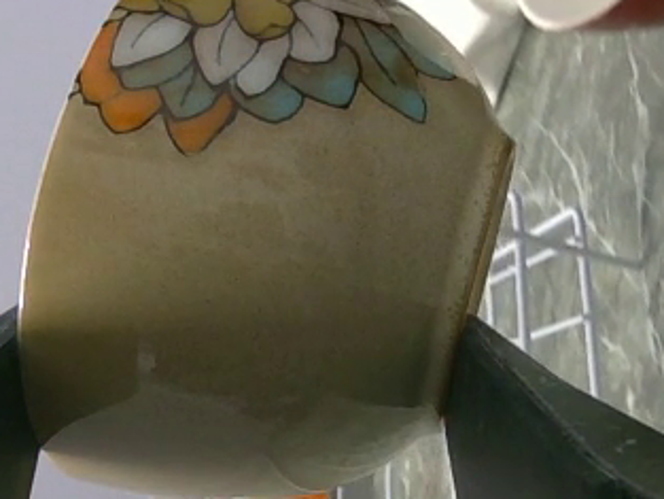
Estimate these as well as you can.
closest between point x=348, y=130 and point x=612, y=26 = point x=348, y=130
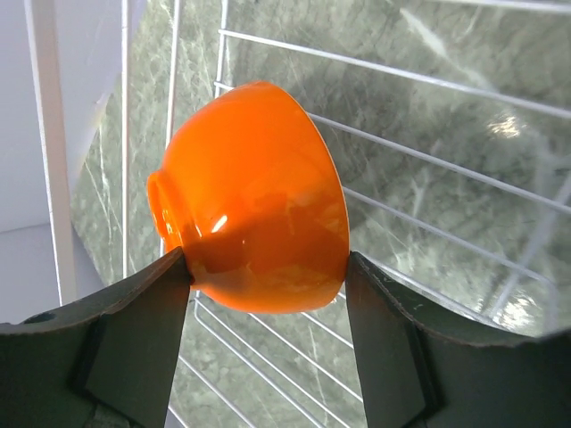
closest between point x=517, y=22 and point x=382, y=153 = point x=517, y=22
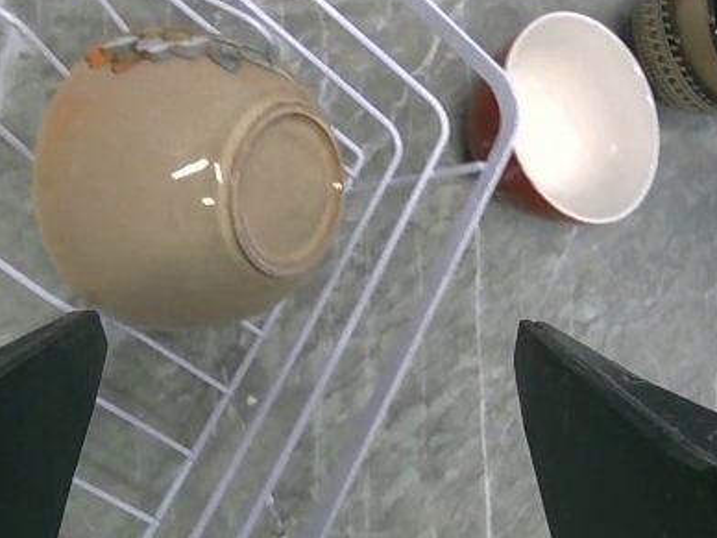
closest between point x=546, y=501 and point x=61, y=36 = point x=546, y=501
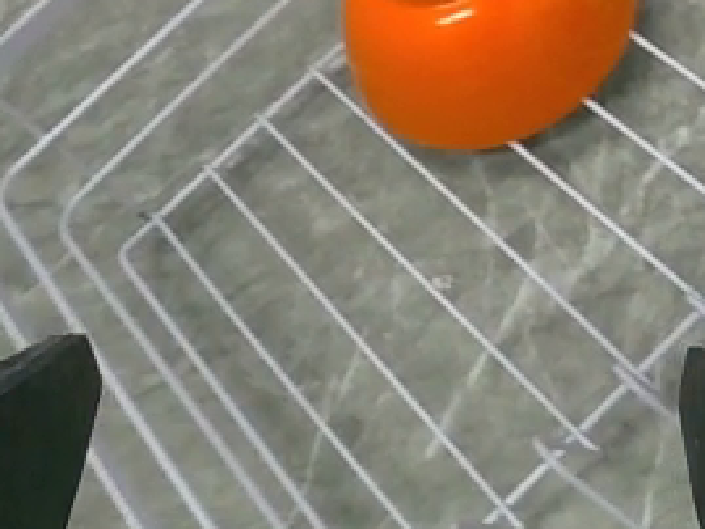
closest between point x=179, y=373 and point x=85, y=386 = point x=85, y=386
